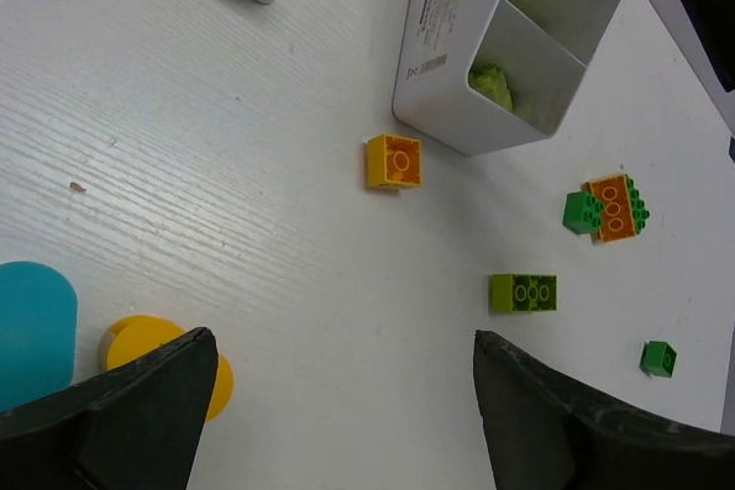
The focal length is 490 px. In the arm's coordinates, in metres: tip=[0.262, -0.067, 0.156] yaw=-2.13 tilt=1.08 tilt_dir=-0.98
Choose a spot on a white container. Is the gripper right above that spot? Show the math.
White container: pixel (537, 31)
Spot straight below the gripper: (190, 327)
Offset right in the image: about 0.176 m
Offset up in the image: about 0.183 m
Image right, in the arm's axes = (cos(yaw), sin(yaw)) = (cos(-2.13), sin(-2.13)) = (-0.531, -0.848)
Image up, in the arm's axes = (-sin(yaw), cos(yaw)) = (0.848, -0.531)
Move = offset right * image right + offset up * image up = 0.176 * (-0.531, -0.848) + 0.183 * (0.848, -0.531) = (0.062, -0.246) m
Target = tip + move = (0.262, -0.067) + (0.062, -0.246) = (0.324, -0.313) m
Distance to move = sqrt(0.062^2 + (-0.246)^2) = 0.254 m
Lined up (within 0.02 m)? 0.254 >= 0.02, so no
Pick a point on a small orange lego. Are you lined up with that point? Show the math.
Small orange lego: pixel (392, 154)
Spot straight below the gripper: (190, 327)
Offset right in the image: about 0.122 m
Offset up in the image: about 0.113 m
Image right, in the arm's axes = (cos(yaw), sin(yaw)) = (cos(-2.13), sin(-2.13)) = (-0.531, -0.848)
Image up, in the arm's axes = (-sin(yaw), cos(yaw)) = (0.848, -0.531)
Move = offset right * image right + offset up * image up = 0.122 * (-0.531, -0.848) + 0.113 * (0.848, -0.531) = (0.031, -0.163) m
Target = tip + move = (0.262, -0.067) + (0.031, -0.163) = (0.293, -0.230) m
Distance to move = sqrt(0.031^2 + (-0.163)^2) = 0.166 m
Lined up (within 0.02 m)? 0.166 >= 0.02, so no
